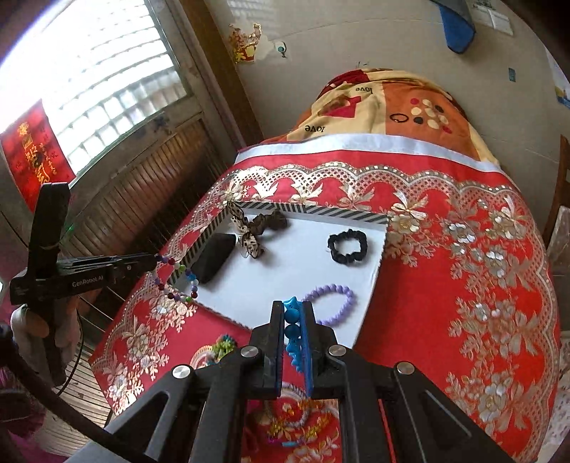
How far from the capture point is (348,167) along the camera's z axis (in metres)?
0.42

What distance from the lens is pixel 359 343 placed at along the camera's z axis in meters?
0.24

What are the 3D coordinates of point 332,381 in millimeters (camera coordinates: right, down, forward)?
(16, 44, 65)

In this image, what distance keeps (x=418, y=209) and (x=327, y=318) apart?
0.843ft

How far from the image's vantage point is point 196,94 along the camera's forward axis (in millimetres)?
592

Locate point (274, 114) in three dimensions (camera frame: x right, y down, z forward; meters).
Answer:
(-0.053, -0.572, 0.782)

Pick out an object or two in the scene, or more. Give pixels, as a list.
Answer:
- blue bead bracelet [291, 322]
- green flower bracelet [223, 346]

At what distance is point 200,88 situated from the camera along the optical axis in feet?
1.95

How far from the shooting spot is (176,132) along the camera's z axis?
22.69 inches

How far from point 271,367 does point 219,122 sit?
2.914 ft

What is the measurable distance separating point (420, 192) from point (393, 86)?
0.41 metres

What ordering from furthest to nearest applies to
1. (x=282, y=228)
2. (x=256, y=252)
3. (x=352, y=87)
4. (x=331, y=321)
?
(x=352, y=87), (x=282, y=228), (x=256, y=252), (x=331, y=321)

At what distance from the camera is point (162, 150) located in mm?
556

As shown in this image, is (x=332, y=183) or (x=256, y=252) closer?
(x=256, y=252)

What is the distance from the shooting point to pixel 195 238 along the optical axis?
0.49 metres

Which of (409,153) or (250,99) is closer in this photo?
(409,153)

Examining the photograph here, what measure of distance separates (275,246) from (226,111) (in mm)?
670

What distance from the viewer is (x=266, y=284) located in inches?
13.25
